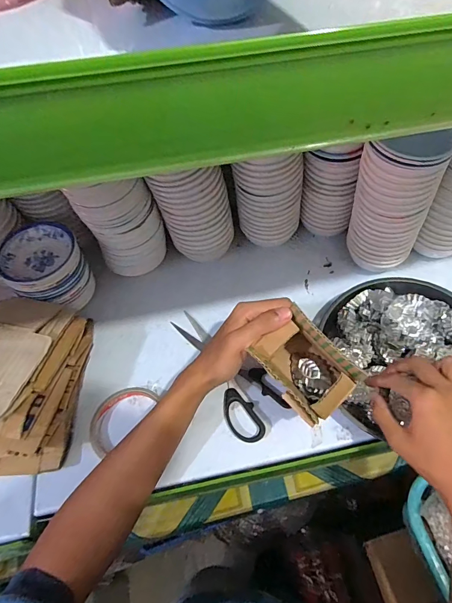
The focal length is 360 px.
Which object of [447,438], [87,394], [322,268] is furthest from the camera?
[322,268]

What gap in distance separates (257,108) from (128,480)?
12.88 inches

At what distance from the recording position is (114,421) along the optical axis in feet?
1.422

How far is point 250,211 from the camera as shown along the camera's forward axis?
1.592ft

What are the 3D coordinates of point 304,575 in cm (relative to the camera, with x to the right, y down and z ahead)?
(16.6, 57.4, 69.7)

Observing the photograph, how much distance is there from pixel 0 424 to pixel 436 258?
1.923 ft

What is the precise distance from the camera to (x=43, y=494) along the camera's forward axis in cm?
40.1

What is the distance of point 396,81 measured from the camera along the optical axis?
15.4 centimetres

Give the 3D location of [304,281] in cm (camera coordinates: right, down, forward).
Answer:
(11.8, -2.8, 51.5)

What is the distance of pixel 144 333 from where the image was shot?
19.64 inches

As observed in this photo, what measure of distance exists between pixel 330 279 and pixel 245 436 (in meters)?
0.251

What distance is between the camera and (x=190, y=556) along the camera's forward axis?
4.049ft

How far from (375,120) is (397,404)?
31.5cm

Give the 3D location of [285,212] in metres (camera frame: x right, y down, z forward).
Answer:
(0.084, -0.118, 0.490)

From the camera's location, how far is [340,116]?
16.3cm

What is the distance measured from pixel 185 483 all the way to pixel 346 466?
0.793 ft

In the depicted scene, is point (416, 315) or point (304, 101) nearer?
point (304, 101)

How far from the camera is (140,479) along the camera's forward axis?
0.348 metres

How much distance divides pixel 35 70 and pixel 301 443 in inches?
15.21

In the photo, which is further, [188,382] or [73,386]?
[73,386]

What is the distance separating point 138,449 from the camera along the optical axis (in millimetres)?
351

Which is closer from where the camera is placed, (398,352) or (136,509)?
(136,509)

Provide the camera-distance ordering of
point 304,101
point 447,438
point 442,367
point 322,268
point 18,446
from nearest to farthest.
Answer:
point 304,101, point 447,438, point 442,367, point 18,446, point 322,268
